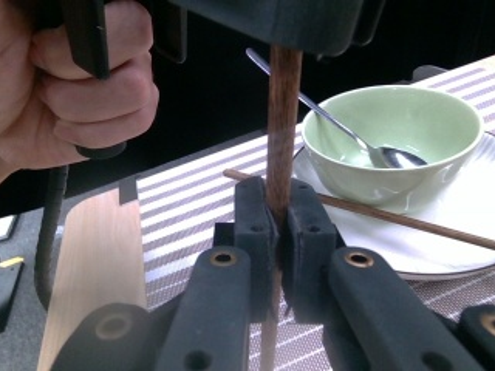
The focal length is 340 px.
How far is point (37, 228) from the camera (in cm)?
148.7
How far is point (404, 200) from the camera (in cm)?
22.6
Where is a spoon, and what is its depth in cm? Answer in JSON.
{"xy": [387, 158], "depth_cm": 26.6}
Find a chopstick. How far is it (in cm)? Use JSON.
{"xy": [351, 206], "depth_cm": 23.8}
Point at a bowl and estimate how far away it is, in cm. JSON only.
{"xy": [413, 119], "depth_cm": 27.6}
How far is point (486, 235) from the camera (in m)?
0.230
